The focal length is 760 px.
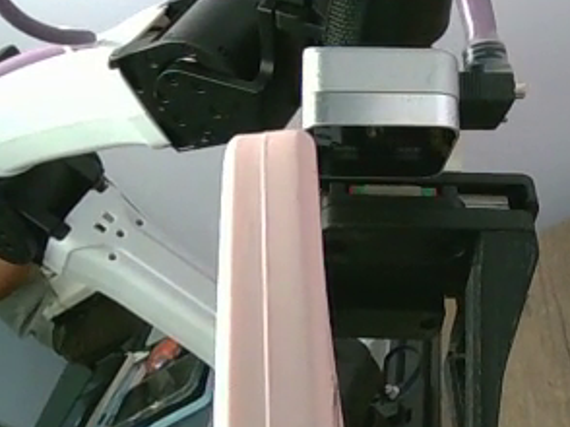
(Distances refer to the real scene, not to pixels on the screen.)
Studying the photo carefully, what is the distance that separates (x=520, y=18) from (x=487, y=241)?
1.721ft

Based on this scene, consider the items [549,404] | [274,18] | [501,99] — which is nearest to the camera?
[501,99]

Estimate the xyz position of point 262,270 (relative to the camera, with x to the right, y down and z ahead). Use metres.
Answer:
(-0.003, 0.007, 0.098)

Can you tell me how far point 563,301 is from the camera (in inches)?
25.65

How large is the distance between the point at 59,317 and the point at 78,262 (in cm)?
114.8

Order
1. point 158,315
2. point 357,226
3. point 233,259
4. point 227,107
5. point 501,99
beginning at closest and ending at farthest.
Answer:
point 233,259 < point 501,99 < point 357,226 < point 227,107 < point 158,315

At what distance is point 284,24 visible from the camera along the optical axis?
12.44 inches

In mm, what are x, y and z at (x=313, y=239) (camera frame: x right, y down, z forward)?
(4, 4, 102)

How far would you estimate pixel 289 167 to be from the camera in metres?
0.110

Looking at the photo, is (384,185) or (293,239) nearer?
(293,239)

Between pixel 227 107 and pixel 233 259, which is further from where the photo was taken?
pixel 227 107

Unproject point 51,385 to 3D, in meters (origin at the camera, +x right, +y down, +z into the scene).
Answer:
(-1.071, 0.788, 3.446)

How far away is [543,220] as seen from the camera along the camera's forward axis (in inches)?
32.07

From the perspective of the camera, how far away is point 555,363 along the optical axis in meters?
0.601

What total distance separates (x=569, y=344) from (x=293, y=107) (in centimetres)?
38.1

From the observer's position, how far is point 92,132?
16.19 inches

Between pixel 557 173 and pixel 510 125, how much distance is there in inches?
2.95

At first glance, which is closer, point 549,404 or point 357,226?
point 357,226

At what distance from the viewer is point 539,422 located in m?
0.566

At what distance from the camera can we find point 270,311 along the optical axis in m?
0.094

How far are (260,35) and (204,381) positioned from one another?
2.168ft

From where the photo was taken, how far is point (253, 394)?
0.283 feet
